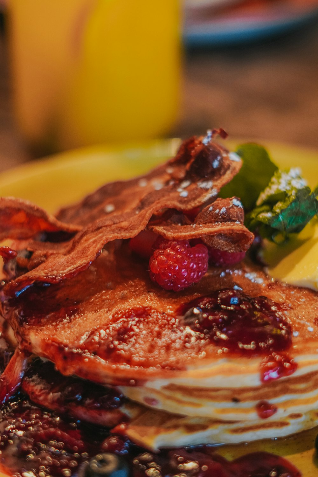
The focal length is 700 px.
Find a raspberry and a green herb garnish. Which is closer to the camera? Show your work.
Raspberry: pixel (177, 264), depth: about 23.6 cm
Green herb garnish: pixel (250, 175), depth: about 27.3 cm
Compare the depths: 23.6 < 27.3
Closer to the camera: raspberry
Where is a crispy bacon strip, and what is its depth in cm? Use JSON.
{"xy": [213, 227], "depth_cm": 23.5}
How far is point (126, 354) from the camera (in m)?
0.23
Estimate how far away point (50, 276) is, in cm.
23.7
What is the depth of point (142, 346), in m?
0.23
